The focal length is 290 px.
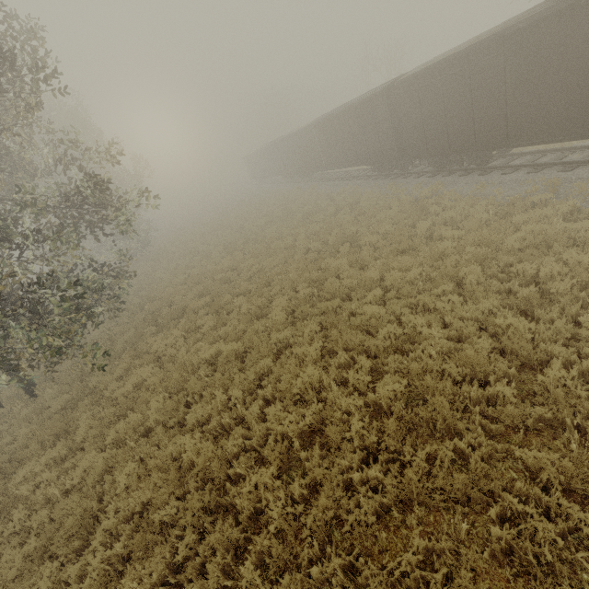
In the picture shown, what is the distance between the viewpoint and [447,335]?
6.51 m

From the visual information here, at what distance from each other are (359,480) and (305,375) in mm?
2307

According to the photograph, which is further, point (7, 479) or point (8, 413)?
point (8, 413)

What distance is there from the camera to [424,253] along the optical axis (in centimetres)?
998

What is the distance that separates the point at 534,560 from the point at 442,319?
14.4 feet

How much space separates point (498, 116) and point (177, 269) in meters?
19.7

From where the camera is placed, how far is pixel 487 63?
10.4 metres

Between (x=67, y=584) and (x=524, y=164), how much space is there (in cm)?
1781

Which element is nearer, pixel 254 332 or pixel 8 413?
pixel 254 332

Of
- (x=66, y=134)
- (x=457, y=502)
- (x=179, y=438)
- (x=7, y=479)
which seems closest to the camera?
(x=457, y=502)

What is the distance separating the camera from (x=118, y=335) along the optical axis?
549 inches

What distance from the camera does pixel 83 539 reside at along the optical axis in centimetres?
554

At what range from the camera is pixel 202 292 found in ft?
47.2

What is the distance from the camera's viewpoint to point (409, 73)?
13758mm

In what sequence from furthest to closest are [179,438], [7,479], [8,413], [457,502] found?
[8,413]
[7,479]
[179,438]
[457,502]

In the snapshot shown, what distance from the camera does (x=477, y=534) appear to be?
3787 mm

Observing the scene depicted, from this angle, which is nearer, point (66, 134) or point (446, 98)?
point (66, 134)

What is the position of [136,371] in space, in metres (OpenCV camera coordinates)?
(-5.20, 2.53, 9.71)

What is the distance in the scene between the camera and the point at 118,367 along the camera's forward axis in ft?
33.7

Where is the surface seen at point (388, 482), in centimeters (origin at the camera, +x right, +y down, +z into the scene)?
(138, 275, 430)

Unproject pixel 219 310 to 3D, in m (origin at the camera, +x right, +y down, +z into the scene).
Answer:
(-2.97, 0.64, 11.67)

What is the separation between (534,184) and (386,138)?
8680 millimetres
